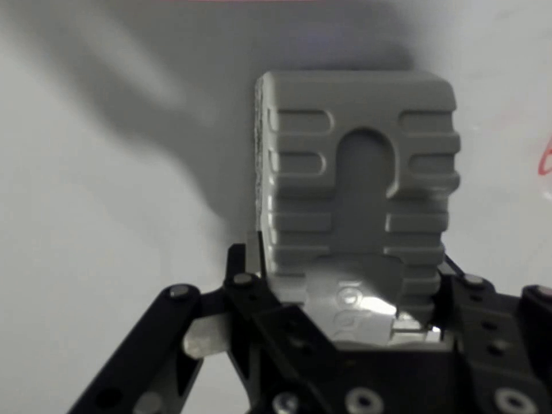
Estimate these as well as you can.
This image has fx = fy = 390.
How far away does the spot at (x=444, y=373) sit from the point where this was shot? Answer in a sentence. I'd estimate 0.089 metres.
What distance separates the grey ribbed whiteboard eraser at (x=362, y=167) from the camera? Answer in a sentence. The depth is 0.114 metres.
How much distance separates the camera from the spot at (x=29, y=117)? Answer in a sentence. It's 0.130 metres away.
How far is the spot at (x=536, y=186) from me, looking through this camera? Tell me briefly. 0.150 metres.
